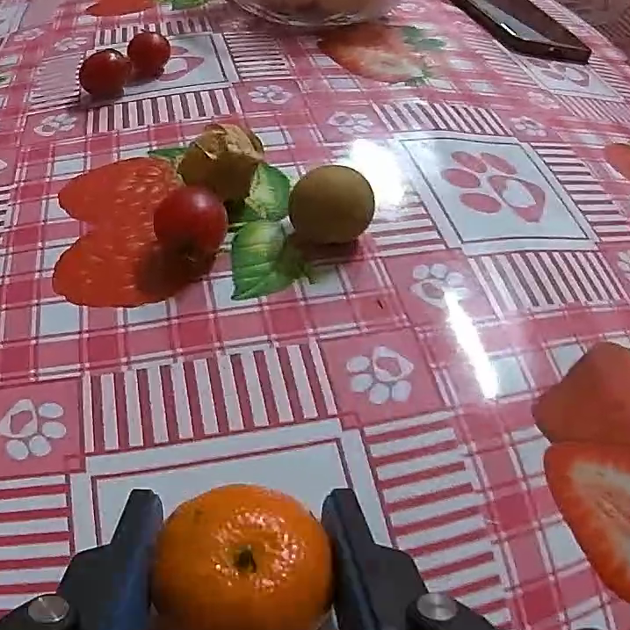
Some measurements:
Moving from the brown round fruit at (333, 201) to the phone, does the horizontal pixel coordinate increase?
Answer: yes
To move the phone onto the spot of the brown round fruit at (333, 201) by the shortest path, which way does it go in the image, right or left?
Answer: left
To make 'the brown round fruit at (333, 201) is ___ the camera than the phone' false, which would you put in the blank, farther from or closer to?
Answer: farther from
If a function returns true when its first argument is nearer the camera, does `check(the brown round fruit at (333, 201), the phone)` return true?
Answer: yes
